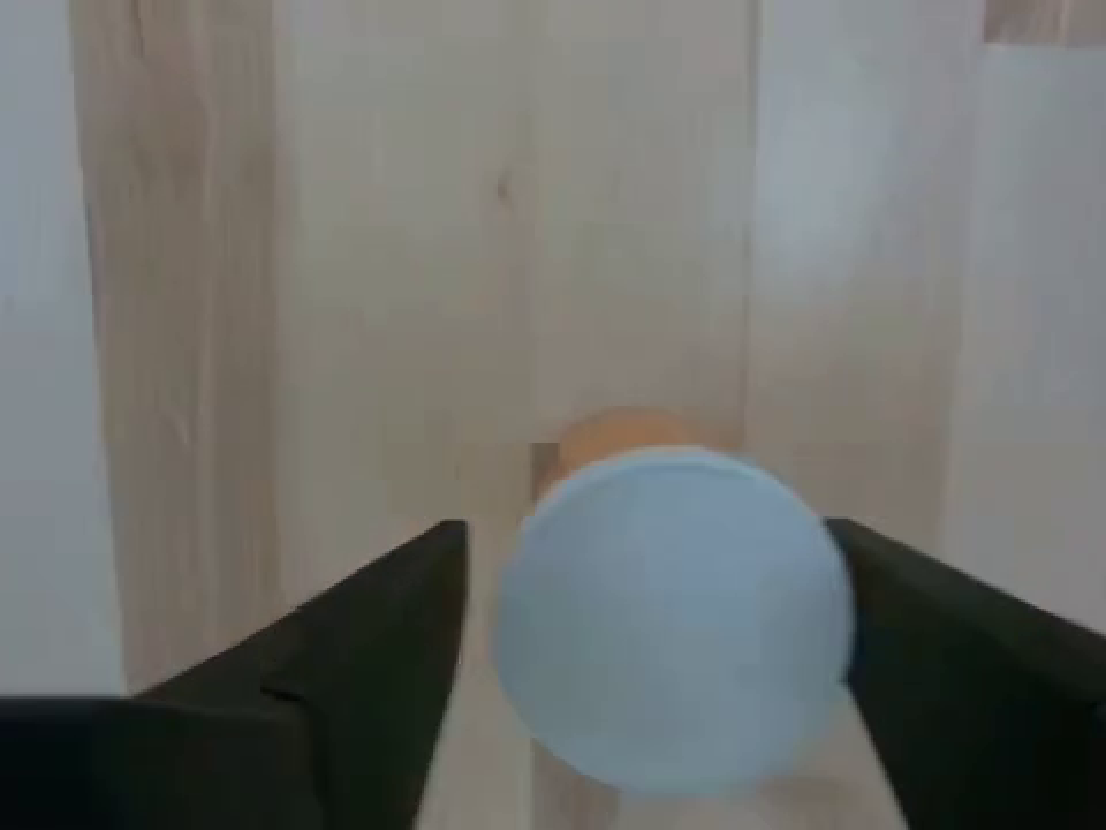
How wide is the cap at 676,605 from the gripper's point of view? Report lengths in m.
0.044 metres
